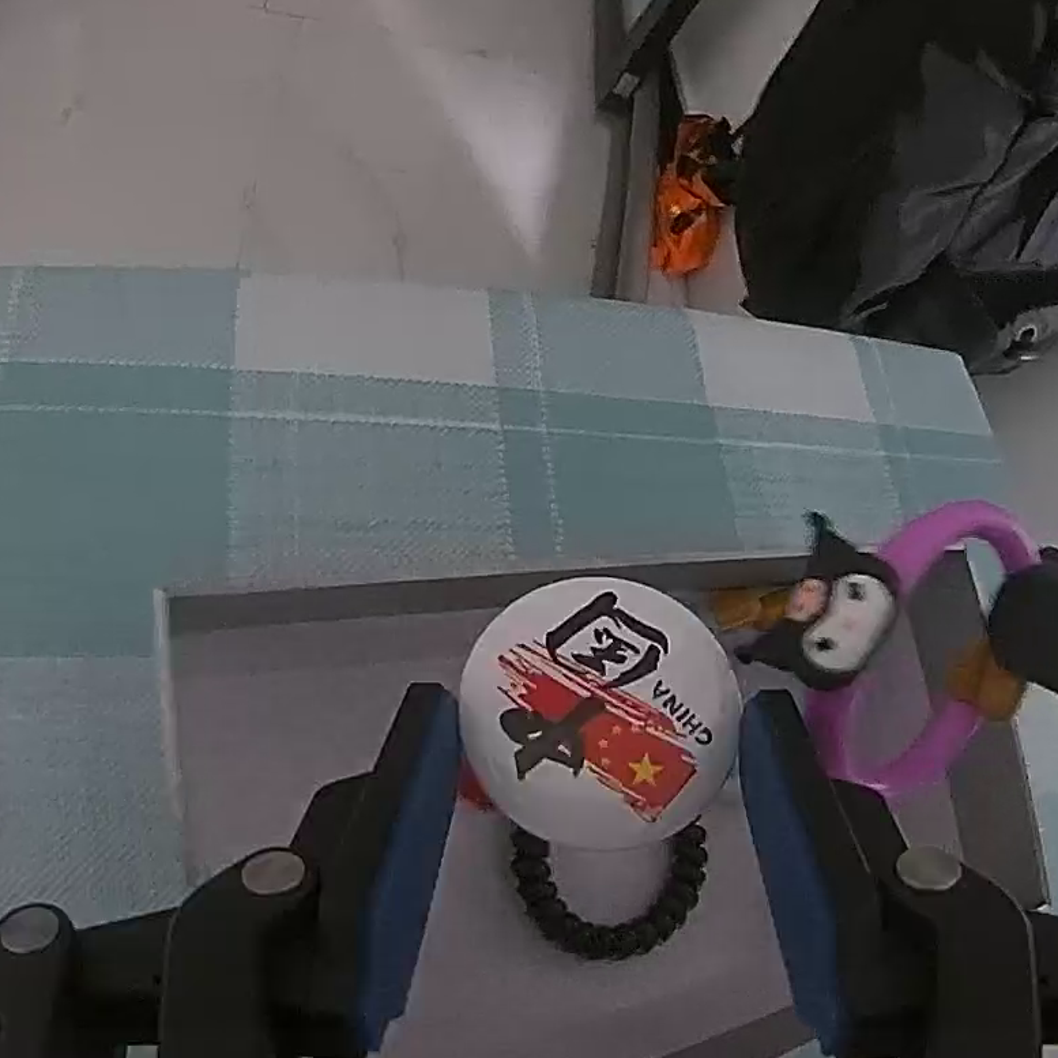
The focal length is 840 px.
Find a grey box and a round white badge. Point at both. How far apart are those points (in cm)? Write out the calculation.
Grey box: pixel (271, 752), depth ≈ 16.3 cm
Round white badge: pixel (601, 722), depth ≈ 11.9 cm
Offset across the image ≈ 7.2 cm
Depth offset = 16.3 − 11.9 = 4.4 cm
Straight-line distance = √(offset across the image² + depth offset²) = √(7.2² + 4.4²) = 8.4 cm
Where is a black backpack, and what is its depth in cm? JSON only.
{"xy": [1047, 98], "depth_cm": 31.5}
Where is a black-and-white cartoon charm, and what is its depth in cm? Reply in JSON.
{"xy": [836, 629], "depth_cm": 11.6}
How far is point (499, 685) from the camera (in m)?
0.121
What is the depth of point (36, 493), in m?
0.160
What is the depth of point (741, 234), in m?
0.566
